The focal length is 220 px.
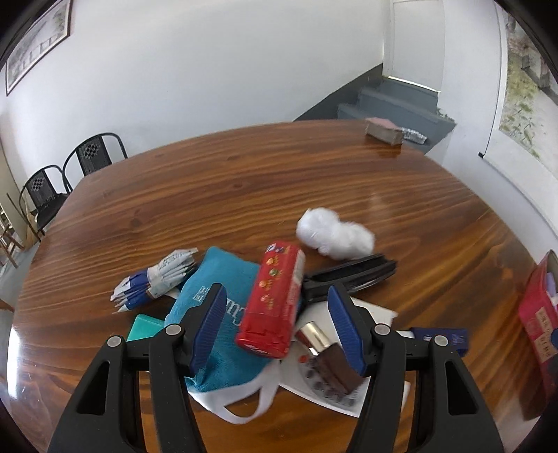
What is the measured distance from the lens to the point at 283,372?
0.426 feet

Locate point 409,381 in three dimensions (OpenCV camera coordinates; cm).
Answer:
(11.2, 12.4, 12.0)

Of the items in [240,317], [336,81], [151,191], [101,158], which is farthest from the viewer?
[336,81]

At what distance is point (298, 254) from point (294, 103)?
69.58 inches

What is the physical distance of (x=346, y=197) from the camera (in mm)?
298

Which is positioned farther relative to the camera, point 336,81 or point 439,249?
point 336,81

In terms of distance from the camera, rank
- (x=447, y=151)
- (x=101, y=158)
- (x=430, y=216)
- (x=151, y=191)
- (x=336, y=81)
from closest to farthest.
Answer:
(x=430, y=216) → (x=151, y=191) → (x=447, y=151) → (x=101, y=158) → (x=336, y=81)

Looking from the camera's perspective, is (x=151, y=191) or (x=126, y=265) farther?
(x=151, y=191)

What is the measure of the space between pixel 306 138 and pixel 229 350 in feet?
1.567

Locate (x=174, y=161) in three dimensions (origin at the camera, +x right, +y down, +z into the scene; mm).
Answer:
(-225, -160, 425)

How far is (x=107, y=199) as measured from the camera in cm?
34.2

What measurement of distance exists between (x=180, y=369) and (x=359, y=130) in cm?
65.5

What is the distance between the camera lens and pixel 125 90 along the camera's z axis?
107.3 centimetres

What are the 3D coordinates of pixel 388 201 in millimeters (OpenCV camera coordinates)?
(171, -48, 291)

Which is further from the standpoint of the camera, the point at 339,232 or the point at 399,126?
the point at 399,126

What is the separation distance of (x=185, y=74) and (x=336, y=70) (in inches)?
48.27

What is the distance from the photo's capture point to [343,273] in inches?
7.29

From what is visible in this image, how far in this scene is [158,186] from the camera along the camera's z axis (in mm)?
350

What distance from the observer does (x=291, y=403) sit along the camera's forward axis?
0.121 meters

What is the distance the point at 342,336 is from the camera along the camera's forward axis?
8.7cm

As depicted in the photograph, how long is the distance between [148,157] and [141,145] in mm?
1359

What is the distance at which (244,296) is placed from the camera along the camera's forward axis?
161 millimetres

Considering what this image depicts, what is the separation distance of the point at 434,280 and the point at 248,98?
172.6 cm
